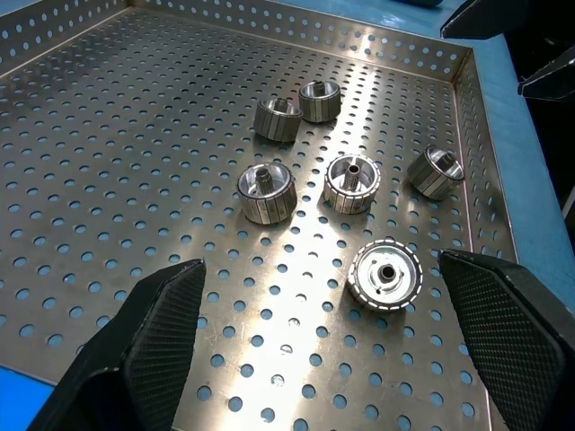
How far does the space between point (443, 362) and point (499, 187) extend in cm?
11.7

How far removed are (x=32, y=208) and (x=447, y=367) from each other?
0.260m

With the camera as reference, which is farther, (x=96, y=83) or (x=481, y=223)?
(x=96, y=83)

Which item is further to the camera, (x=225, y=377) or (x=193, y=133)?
(x=193, y=133)

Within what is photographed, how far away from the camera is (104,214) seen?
221 mm

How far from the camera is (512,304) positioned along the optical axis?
7.1 centimetres

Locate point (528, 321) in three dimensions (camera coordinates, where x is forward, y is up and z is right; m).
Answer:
(0.066, -0.020, 0.046)

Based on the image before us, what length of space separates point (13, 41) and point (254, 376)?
36.8cm

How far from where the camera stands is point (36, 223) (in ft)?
0.697

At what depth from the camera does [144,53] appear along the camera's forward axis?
359mm

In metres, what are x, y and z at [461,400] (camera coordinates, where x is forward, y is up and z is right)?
(0.169, -0.089, 0.085)

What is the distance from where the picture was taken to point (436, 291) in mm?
207

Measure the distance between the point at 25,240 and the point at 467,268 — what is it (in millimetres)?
231

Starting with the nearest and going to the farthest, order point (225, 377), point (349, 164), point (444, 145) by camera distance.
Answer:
point (225, 377), point (349, 164), point (444, 145)

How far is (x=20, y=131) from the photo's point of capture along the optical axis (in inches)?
10.46

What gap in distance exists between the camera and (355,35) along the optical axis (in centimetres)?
38.1

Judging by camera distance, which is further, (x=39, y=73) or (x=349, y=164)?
(x=39, y=73)

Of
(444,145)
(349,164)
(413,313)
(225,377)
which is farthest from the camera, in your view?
(444,145)

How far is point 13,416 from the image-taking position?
0.145 m

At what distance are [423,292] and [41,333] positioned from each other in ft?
0.670

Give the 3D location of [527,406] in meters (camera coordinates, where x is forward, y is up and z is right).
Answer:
(0.066, -0.036, 0.046)

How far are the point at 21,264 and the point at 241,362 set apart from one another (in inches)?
5.41

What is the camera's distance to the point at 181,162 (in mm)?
258
